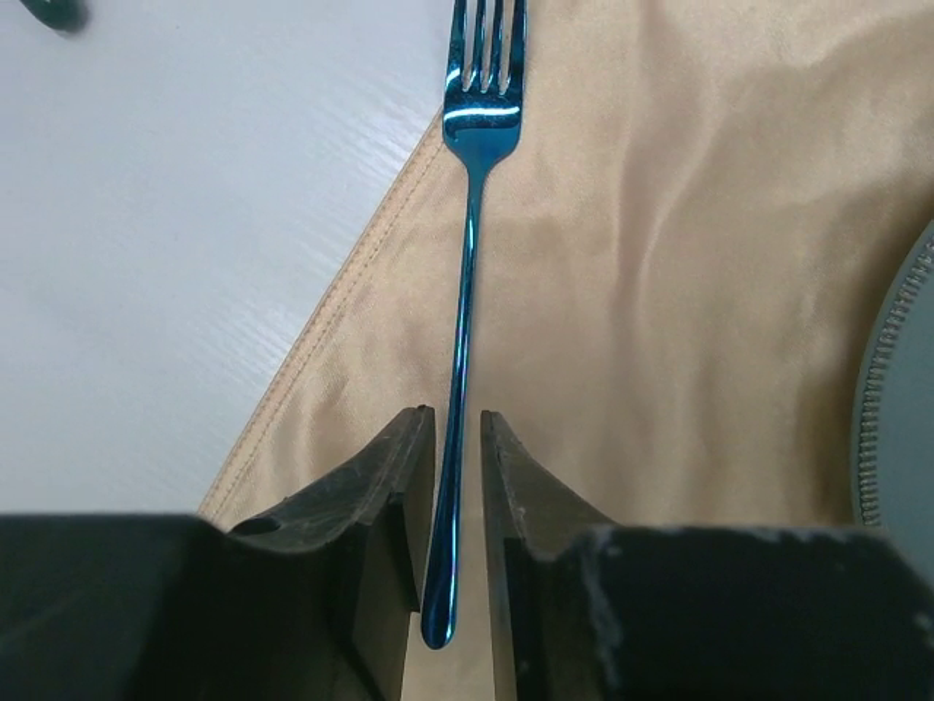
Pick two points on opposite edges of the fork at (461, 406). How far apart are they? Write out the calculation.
Actual size: about 19.3 cm
Edges: (445, 645), (486, 42)
Size in the image = sqrt((486 - 445)^2 + (645 - 42)^2) = 604 px
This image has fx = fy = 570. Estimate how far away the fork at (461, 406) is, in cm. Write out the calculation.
Distance = focal length * actual size / size in the image = 570 * 19.3 / 604 = 18.2 cm
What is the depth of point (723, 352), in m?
0.176
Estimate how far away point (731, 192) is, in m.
0.171
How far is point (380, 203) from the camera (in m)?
0.181
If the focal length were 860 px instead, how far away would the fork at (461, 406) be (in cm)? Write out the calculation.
Distance = focal length * actual size / size in the image = 860 * 19.3 / 604 = 27.5 cm
